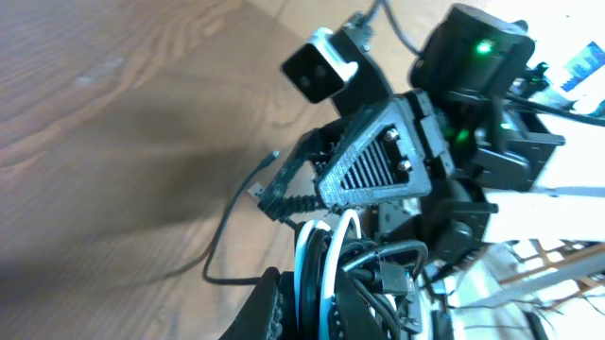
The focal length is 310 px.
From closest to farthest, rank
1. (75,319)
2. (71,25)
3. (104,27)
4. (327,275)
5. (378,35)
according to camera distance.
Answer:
(327,275) → (75,319) → (71,25) → (104,27) → (378,35)

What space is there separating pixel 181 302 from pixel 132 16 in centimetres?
46.1

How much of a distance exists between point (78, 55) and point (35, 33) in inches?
1.94

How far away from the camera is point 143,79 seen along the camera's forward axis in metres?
0.419

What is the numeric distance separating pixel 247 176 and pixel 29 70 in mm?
269

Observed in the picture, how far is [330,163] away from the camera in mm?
165

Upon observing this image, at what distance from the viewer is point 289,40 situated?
75.5 centimetres

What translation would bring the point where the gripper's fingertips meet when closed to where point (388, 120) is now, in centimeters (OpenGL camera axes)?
(4.9, 6.3, -8.3)

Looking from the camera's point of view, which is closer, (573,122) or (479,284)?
(573,122)

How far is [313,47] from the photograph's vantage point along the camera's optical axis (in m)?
0.201

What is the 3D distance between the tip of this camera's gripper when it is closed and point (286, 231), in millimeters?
296

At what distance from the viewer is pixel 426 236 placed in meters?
0.343

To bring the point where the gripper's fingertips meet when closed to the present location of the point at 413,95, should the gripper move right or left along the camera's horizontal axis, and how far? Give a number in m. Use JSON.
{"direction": "right", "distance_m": 0.069}

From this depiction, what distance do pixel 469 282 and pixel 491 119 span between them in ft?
7.518

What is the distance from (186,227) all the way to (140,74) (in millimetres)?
242

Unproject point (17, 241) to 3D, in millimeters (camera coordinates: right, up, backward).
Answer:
(-230, -56, -242)

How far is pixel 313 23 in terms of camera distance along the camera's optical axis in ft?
2.525

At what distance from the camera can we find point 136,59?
17.19 inches

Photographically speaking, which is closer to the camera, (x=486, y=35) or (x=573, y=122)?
(x=486, y=35)

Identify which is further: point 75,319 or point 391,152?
point 75,319

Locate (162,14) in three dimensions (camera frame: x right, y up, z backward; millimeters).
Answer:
(-255, 278, -539)

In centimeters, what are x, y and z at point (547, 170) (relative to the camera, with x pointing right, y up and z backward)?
(21.3, 0.0, -26.6)

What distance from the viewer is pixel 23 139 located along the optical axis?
291 mm

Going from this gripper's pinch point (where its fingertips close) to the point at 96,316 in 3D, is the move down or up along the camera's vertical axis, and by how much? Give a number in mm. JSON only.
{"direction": "down", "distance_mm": 81}

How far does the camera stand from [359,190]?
0.548 ft

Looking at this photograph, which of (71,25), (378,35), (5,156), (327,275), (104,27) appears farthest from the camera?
(378,35)

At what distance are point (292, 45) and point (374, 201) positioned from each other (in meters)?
0.659
